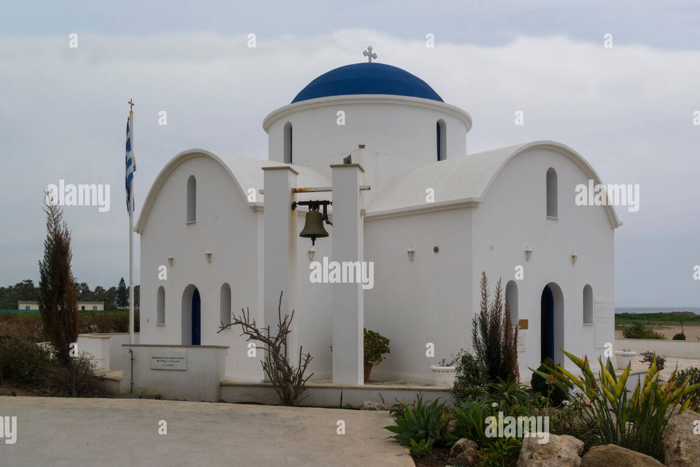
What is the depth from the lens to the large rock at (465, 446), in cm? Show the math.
Opposite edges: (450, 453), (477, 444)
Physical size across the line of sight ~ 34.1 cm
Size in pixels = sqrt((477 - 450)**2 + (453 - 444)**2) = 28 px
Focal length ~ 630 px
Depth = focal length * physical size / size in pixels = 630 * 34.1 / 28 = 767.2 cm
